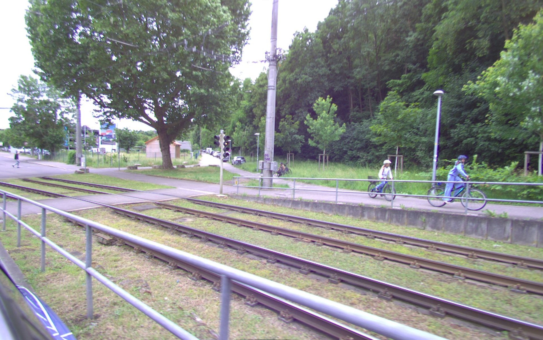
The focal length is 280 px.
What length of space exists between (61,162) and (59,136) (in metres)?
7.14

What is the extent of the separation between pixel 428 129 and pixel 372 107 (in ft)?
38.6

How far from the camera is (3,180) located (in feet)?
65.0

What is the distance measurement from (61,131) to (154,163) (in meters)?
21.0

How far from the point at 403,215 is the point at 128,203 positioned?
10158mm

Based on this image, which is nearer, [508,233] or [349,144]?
[508,233]

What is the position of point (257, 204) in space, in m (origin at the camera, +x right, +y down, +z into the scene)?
(-0.42, 1.48, 12.05)

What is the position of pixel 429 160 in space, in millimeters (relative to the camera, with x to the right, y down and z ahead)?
(13556, -705, 23602)

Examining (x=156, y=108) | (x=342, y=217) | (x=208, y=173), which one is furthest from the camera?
(x=156, y=108)

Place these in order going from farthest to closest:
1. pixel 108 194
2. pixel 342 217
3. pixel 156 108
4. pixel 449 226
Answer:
pixel 156 108, pixel 108 194, pixel 342 217, pixel 449 226

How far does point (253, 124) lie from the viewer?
51424 mm

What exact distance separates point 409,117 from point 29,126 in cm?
5543

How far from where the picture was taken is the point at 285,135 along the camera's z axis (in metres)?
31.0

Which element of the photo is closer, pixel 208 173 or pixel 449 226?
pixel 449 226

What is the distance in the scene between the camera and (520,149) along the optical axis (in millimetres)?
15740

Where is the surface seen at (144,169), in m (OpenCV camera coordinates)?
(-13.89, 0.04, 31.93)

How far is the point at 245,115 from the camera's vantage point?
5711cm

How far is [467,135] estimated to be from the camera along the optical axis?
18847 millimetres

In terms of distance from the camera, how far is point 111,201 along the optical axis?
459 inches

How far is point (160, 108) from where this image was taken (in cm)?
2897

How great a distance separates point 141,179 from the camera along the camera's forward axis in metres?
22.5

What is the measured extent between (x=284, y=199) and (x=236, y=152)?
5853 cm

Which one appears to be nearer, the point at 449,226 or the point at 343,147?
the point at 449,226
